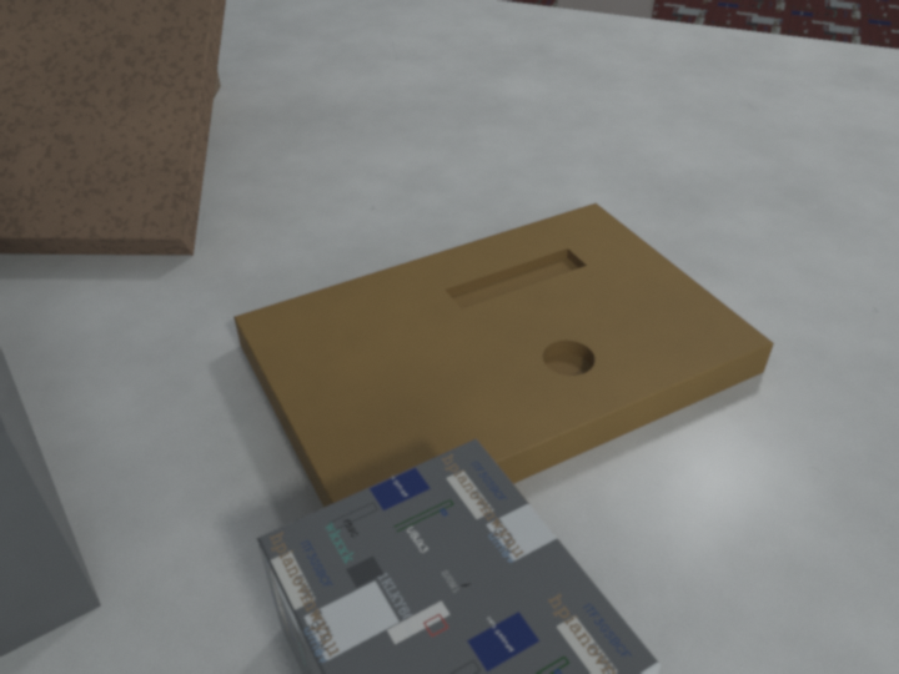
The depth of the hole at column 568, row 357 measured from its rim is 0.7 cm.
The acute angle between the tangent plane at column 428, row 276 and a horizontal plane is 0°.
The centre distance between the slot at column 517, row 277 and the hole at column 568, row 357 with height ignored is 5.6 cm.
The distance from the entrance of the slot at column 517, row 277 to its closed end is 0.5 cm.
